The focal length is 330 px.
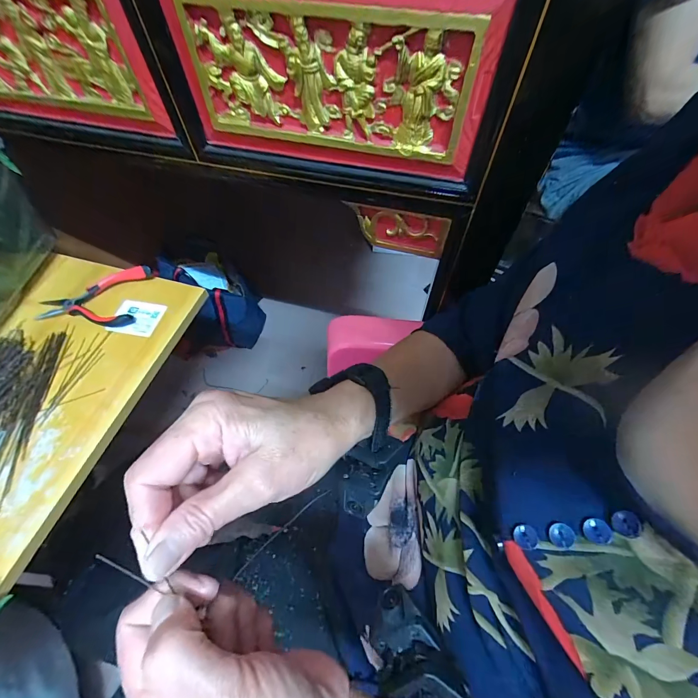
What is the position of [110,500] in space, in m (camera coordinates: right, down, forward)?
(-0.482, 0.306, 0.670)

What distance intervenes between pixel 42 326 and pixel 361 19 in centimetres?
47.1

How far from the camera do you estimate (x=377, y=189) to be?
12.60 inches

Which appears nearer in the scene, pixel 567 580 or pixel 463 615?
pixel 567 580

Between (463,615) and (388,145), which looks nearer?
(463,615)

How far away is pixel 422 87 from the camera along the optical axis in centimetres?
24.6

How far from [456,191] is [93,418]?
0.43 m

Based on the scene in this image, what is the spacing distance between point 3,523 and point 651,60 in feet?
3.22

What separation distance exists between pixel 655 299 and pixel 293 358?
0.94 meters

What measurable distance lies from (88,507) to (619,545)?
0.82m

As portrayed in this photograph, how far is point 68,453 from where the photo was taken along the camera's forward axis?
1.072ft

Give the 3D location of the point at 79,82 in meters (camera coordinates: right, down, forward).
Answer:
(-0.257, -0.254, 0.315)

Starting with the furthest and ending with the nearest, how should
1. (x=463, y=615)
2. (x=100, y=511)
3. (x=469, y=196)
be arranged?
1. (x=100, y=511)
2. (x=469, y=196)
3. (x=463, y=615)

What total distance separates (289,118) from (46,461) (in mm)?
399

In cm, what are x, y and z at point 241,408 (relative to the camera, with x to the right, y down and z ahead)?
(-5.5, 3.1, 17.0)

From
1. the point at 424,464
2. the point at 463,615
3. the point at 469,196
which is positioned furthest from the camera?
the point at 469,196

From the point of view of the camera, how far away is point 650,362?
163 mm

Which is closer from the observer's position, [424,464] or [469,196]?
[424,464]

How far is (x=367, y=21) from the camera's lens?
22.1 cm

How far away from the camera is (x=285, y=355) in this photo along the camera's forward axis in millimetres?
1034

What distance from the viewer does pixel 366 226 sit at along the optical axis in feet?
1.25

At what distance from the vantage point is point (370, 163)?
0.30m

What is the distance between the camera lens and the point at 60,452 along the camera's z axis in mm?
328
